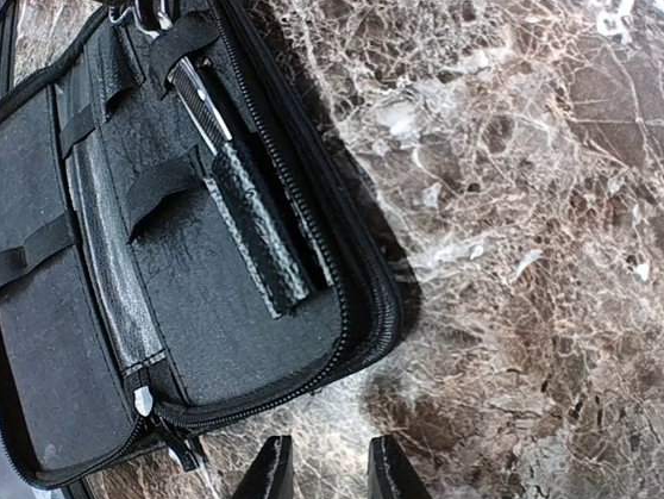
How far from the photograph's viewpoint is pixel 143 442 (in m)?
0.143

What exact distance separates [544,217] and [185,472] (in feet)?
0.543

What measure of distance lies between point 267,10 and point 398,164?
3.20 inches

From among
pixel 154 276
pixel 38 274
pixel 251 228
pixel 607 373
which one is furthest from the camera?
pixel 38 274

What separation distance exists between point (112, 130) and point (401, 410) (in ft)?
0.536

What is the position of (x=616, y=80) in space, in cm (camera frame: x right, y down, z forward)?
(7.5, -4.4, 8.3)

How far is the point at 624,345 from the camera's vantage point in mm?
83

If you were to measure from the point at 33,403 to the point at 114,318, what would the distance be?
0.235 feet

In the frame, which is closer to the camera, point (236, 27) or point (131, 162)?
point (236, 27)

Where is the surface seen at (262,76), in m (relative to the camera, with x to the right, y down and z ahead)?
(-0.022, -0.055, 0.121)

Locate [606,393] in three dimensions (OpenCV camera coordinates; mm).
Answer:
(70, 37, 84)

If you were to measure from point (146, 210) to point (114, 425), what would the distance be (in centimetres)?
9.4

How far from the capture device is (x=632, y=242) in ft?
0.271

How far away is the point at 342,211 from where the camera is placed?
0.357 ft

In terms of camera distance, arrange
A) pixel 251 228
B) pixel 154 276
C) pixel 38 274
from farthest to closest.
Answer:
1. pixel 38 274
2. pixel 154 276
3. pixel 251 228

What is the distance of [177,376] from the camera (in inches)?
5.49

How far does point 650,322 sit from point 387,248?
0.075 m

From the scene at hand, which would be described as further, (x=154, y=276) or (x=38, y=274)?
(x=38, y=274)

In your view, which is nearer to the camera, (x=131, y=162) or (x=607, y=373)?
(x=607, y=373)

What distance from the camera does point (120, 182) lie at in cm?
15.5

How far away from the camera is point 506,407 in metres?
0.096

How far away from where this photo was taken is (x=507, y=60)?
97mm

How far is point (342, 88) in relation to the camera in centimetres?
11.9
